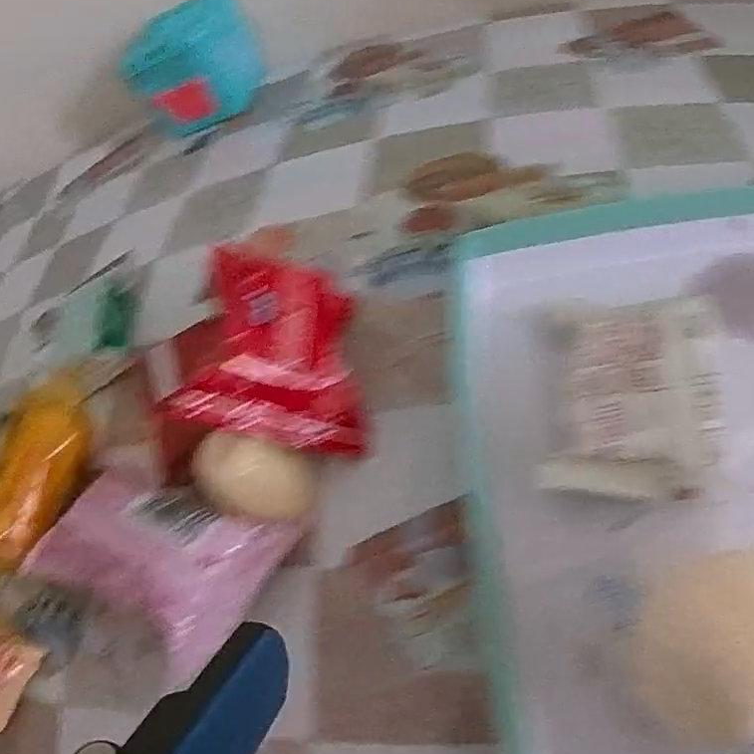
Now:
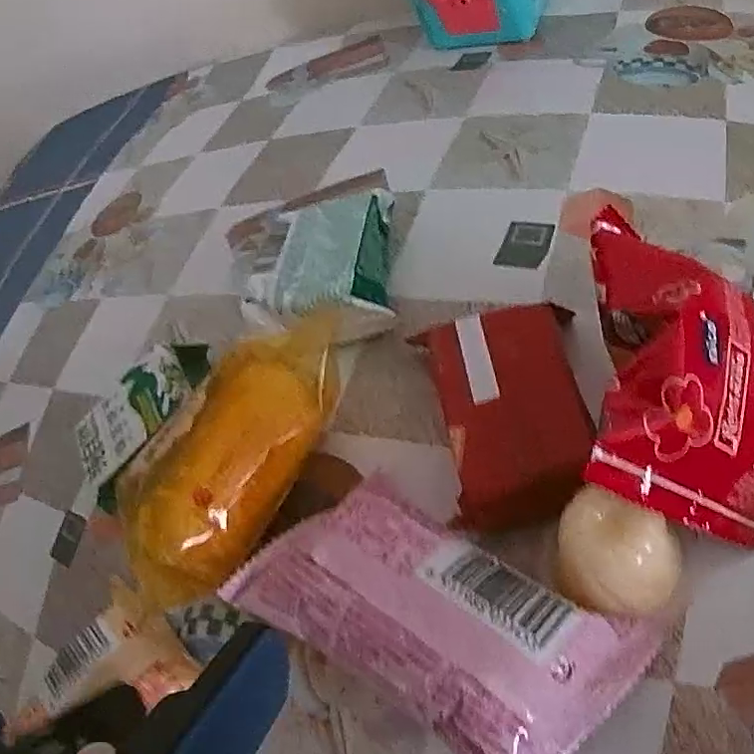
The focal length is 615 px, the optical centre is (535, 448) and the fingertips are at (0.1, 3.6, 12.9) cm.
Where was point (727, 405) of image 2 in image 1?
[281, 351]
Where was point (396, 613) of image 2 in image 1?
[106, 541]
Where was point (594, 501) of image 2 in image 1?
[214, 440]
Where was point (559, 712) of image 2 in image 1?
[212, 595]
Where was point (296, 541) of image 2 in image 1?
[64, 517]
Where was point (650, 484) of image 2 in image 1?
[233, 417]
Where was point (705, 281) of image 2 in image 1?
[264, 273]
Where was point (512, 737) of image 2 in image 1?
[175, 615]
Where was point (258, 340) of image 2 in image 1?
[32, 392]
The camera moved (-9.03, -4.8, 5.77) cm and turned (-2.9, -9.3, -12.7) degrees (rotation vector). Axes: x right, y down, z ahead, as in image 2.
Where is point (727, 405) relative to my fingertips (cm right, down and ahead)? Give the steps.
Match in image 1: (281, 351)
Lens distortion: too large to triangulate
Estimated depth: about 14.4 cm
Right of the camera: about 4.7 cm
Down from the camera: about -1.0 cm
From the fingertips = (right, down, depth) - fingertips = (4.7, -1.0, 14.4) - (0.1, 3.6, 12.9) = (4.6, -4.6, 1.5) cm
Would the fingertips close on that exact spot? no
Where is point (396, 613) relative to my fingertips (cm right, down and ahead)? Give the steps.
Match in image 1: (106, 541)
Lens distortion: significant, but it mostly cancels in the depth
With the camera's turn undone = (106, 541) rotated by (2.9, 9.3, 12.7) degrees = (235, 426)
Shift in y = 426 - 613 = -187 px
Pixels from centre = 426 - 448 = -22 px
Depth = (focal length * move down - pixels from centre * move ahead) / shift = (615 * (-4.8) - (-22) * 5.77) / (-187) = (-2952 - (-126.94)) / (-187) = -2825.06 / (-187) = 15.1 cm
Right of the camera: about -3.6 cm
Down from the camera: about 4.2 cm
From the fingertips = (right, down, depth) - fingertips = (-3.6, 4.2, 15.1) - (0.1, 3.6, 12.9) = (-3.7, 0.6, 2.2) cm
Would the fingertips close on that exact spot? no
